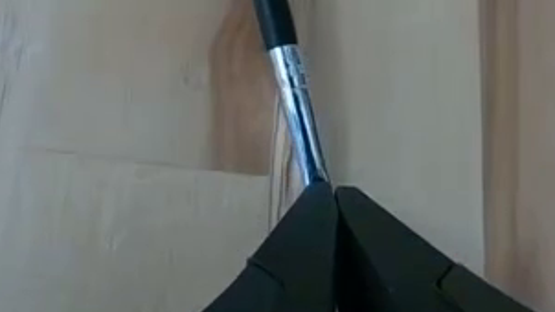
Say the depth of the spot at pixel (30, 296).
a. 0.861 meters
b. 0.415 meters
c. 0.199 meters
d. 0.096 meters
d

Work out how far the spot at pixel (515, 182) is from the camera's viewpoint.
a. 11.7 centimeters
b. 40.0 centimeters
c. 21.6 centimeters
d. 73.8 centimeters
a

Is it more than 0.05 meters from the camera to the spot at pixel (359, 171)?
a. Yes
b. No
a

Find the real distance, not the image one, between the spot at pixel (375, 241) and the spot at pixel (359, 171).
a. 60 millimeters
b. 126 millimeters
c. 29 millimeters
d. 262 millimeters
c

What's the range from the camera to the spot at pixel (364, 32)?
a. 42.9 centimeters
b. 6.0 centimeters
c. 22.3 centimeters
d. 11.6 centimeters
d

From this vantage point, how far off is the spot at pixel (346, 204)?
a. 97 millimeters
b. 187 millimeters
a

